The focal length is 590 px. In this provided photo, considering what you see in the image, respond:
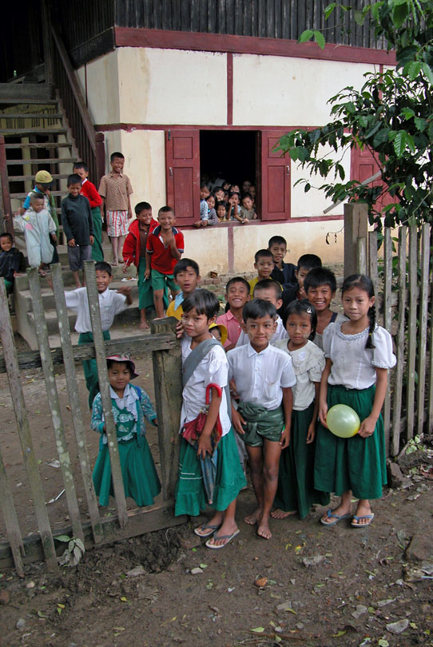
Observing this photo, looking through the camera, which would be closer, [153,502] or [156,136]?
[153,502]

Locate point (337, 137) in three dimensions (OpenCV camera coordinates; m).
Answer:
(0.90, -1.39, 4.38)

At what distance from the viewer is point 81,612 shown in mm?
2779

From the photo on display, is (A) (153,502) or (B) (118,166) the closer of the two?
(A) (153,502)

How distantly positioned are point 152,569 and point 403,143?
2.95 metres

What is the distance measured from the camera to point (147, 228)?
6.99 m

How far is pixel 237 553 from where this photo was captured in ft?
10.5

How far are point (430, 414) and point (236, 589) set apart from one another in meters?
2.04

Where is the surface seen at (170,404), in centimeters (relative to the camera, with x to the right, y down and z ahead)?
(-25, 44, 316)

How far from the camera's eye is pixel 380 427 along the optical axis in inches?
130

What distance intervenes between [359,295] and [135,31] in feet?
21.8

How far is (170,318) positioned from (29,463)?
100cm

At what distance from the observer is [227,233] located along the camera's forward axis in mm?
9602

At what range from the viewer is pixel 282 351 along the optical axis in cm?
317

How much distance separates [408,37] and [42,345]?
3148mm

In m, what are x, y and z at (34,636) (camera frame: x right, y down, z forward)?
(-0.82, 1.41, 2.65)

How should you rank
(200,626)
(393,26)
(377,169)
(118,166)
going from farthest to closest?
1. (377,169)
2. (118,166)
3. (393,26)
4. (200,626)

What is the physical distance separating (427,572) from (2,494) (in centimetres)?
217

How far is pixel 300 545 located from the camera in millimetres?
3250

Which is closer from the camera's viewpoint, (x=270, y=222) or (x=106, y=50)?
(x=106, y=50)

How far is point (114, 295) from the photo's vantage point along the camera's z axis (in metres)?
4.49

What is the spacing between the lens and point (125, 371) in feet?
10.8

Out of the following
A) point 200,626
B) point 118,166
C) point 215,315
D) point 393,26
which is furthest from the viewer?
point 118,166
